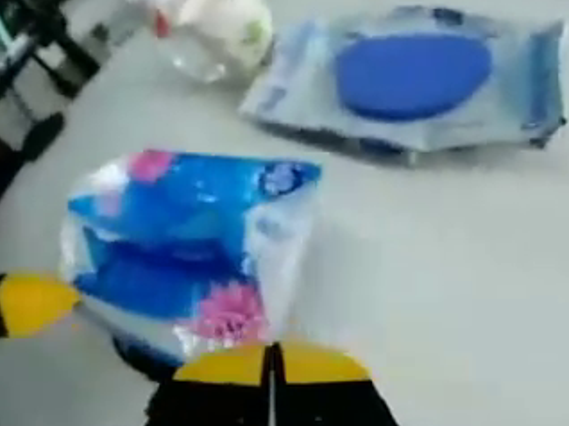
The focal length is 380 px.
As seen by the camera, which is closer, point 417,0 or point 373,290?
point 373,290

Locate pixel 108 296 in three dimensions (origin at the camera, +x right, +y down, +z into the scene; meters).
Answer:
(-0.091, 0.046, 0.181)

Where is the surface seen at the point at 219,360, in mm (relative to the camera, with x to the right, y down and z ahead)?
(-16, 38, 91)

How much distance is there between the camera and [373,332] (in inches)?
6.39

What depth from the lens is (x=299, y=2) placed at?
0.350m

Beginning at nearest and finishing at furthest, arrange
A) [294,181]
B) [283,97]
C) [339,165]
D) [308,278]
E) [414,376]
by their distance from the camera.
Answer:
[414,376] → [294,181] → [308,278] → [339,165] → [283,97]

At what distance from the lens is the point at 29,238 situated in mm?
380

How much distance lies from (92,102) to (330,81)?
0.415 m

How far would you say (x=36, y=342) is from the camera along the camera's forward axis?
272mm

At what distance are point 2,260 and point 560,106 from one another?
56.7 cm

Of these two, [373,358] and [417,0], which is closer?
[373,358]

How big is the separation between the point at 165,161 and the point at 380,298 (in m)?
0.136

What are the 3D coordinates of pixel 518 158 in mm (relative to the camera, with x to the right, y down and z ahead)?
(118, -24, 164)

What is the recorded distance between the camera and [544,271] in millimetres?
135

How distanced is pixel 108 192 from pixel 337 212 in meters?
0.131

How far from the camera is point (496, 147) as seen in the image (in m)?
0.173

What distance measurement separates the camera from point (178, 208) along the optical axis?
18.4 centimetres

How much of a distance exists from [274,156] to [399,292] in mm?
126

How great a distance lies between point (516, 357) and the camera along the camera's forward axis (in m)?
0.125

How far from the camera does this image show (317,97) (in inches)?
9.81

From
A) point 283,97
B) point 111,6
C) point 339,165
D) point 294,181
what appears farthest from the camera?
point 111,6

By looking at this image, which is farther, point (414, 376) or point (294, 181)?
point (294, 181)
